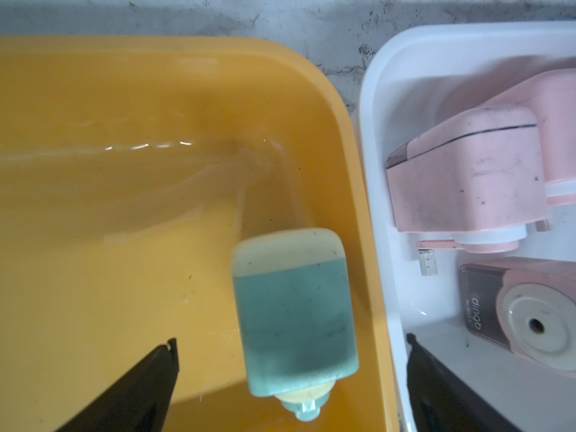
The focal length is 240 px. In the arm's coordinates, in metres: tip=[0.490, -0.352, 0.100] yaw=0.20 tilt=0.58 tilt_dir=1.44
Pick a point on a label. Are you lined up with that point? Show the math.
Label: pixel (475, 314)
Where the gripper would land: (282, 349)
Error right in the picture ~ 0.167 m
Error up in the picture ~ -0.013 m, ignoring height (the point only appears above the landing spot because of the viewpoint)
Picture right, in the arm's axes = (cos(yaw), sin(yaw)) = (cos(0.20), sin(0.20)) = (0.980, 0.199)
Picture up, in the arm's axes = (-sin(yaw), cos(yaw)) = (-0.199, 0.980)
Move = error right * picture right + error up * picture up = 0.167 * (0.980, 0.199) + (-0.013) * (-0.199, 0.980) = (0.166, 0.020) m
Goal = tip + move = (0.490, -0.352) + (0.166, 0.020) = (0.656, -0.332) m
Distance to move = sqrt(0.166**2 + 0.020**2) = 0.167 m
Lined up (within 0.02 m)? 0.167 >= 0.02, so no
